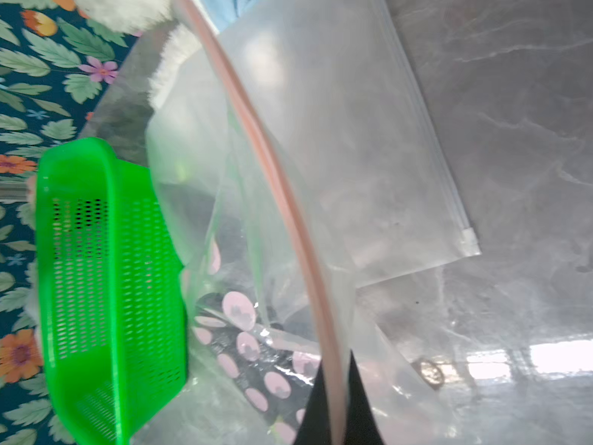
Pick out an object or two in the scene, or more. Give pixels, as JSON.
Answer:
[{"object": "zipper", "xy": [282, 184]}, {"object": "eggplant", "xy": [239, 359]}]

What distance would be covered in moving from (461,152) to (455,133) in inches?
0.59

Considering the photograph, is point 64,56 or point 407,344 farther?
point 64,56

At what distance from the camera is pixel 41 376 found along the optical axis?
28.05 inches

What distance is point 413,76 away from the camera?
0.19 meters

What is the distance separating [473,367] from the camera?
18.0 centimetres

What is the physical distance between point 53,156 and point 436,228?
0.51 m

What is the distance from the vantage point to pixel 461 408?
187mm

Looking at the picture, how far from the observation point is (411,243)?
0.664 feet

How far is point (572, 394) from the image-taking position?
145 mm

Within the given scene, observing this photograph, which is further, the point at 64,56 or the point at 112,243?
the point at 64,56

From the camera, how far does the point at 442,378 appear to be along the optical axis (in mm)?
194

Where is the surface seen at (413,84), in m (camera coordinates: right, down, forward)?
(0.095, -0.104, 0.193)

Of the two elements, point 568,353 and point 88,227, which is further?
point 88,227

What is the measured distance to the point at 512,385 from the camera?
0.541 feet

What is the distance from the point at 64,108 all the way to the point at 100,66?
0.469 feet

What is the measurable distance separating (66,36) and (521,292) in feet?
2.23

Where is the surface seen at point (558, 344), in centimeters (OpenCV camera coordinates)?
(17.3, 7.6, 14.7)
